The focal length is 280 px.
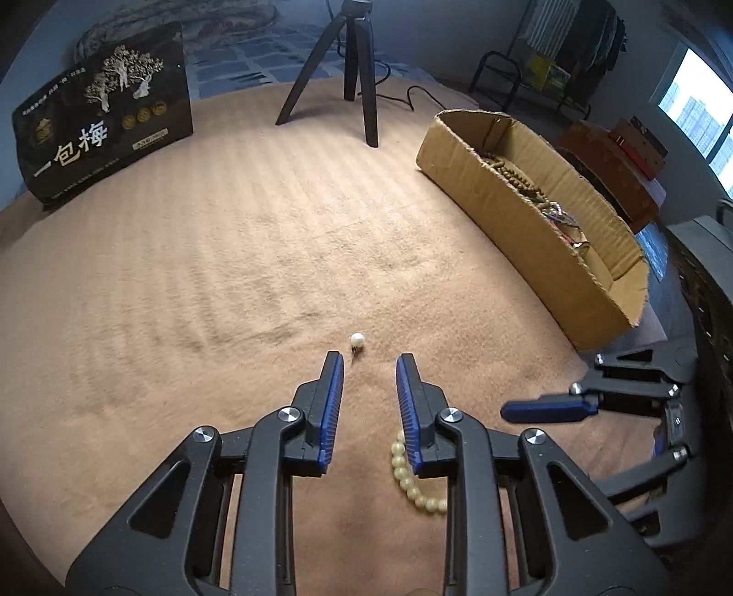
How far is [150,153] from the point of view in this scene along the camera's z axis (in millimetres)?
231

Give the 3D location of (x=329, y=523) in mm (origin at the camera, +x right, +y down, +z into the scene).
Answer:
(-21, 126, 112)

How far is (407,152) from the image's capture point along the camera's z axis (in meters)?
0.293

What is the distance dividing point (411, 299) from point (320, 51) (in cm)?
28.6

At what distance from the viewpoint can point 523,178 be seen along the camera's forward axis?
29.8cm

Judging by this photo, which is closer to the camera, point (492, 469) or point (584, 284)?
point (492, 469)

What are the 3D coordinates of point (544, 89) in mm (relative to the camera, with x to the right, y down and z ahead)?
(1297, -1464, 1369)

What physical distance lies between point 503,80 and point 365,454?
246.9cm

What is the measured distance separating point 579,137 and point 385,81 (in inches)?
54.64

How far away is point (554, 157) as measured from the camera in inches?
10.66

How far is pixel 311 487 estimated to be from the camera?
122mm

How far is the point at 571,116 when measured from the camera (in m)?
1.967

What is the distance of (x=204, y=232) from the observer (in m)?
0.190

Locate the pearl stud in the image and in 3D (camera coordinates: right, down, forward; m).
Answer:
(358, 340), at (-0.006, 0.030, 0.165)

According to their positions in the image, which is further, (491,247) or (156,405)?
(491,247)

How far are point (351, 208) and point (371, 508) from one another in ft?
0.709

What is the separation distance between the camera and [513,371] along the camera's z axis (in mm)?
178

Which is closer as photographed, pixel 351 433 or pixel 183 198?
pixel 351 433
